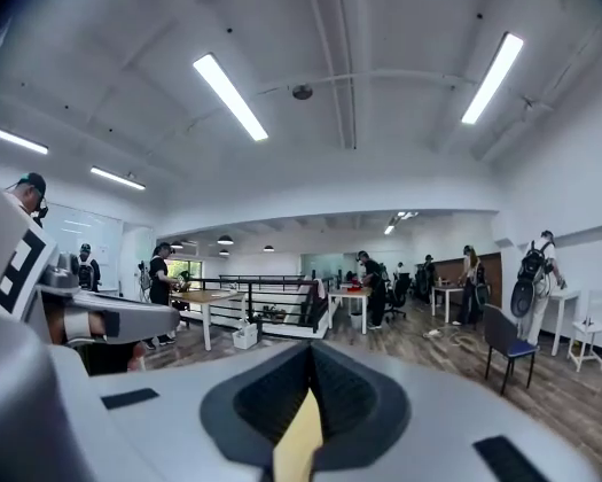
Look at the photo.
Depth-wise, of the point at 284,116 and the point at 354,154, the nearer is the point at 284,116.
The photo places the point at 215,350 at a depth of 6.7ft.
Between the point at 415,131 and the point at 422,114, the one closer to the camera is the point at 422,114.
The photo places the point at 312,203 at a depth of 9.5ft.
In camera coordinates, the point at 381,208 has a depth of 8.4ft.
The distance from the point at 381,208 to the point at 312,203 is 3.7ft.
